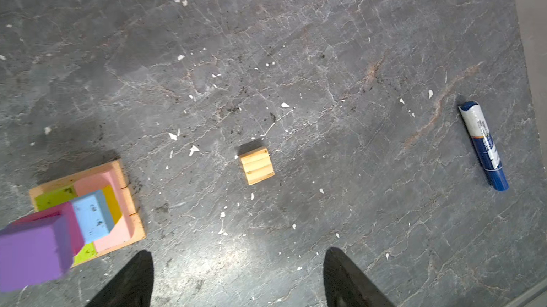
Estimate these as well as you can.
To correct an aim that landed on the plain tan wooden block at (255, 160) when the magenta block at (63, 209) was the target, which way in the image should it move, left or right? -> left
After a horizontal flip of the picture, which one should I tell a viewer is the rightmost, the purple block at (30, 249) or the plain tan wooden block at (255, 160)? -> the purple block
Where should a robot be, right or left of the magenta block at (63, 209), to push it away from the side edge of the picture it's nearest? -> left
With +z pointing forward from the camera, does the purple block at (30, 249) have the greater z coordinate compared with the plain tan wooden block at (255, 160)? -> no
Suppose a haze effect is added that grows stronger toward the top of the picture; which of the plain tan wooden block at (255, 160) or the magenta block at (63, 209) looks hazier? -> the plain tan wooden block
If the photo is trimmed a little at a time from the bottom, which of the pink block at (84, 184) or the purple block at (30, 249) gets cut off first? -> the purple block
